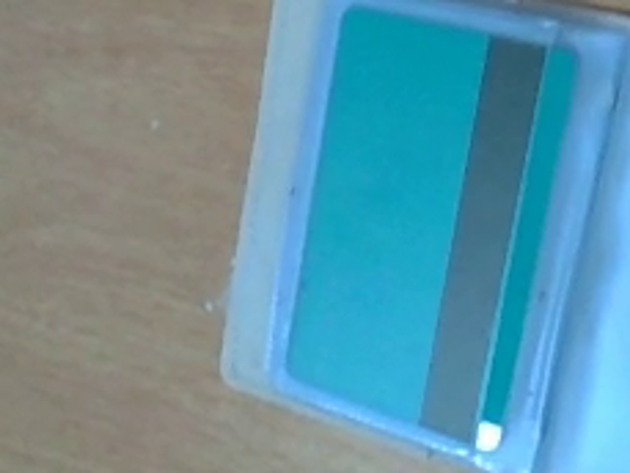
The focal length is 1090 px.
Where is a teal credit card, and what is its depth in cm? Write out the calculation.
Location: (444, 125)
Edge pixels: (384, 413), (462, 27)
Size in pixels = √((462 - 384)² + (413 - 27)²) = 394 px
Physical size ≈ 8.6 cm
Distance = focal length · physical size / size in pixels = 1090 · 8.6 / 394 = 23.8 cm
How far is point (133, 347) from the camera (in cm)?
27.9
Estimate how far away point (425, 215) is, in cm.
23.0
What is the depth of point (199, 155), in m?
0.26
